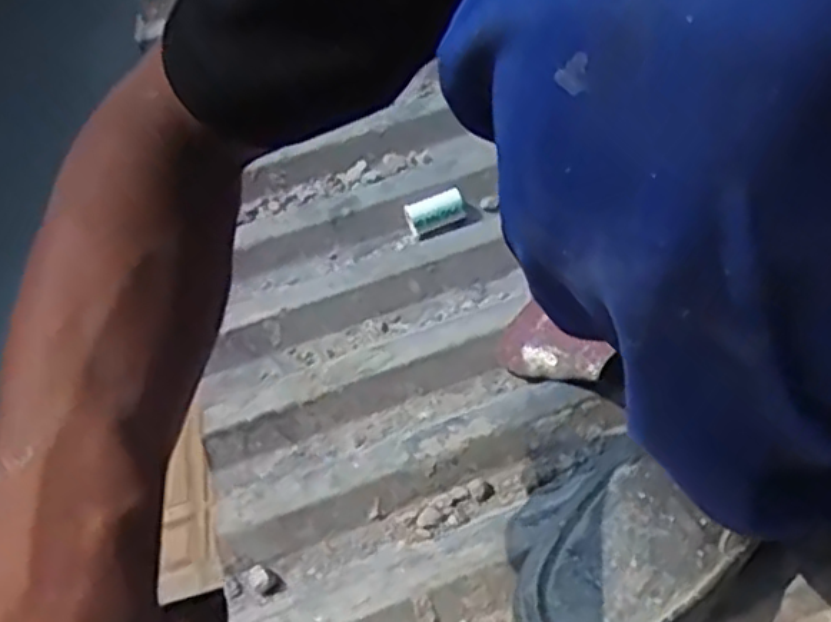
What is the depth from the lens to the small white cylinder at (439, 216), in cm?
73.5
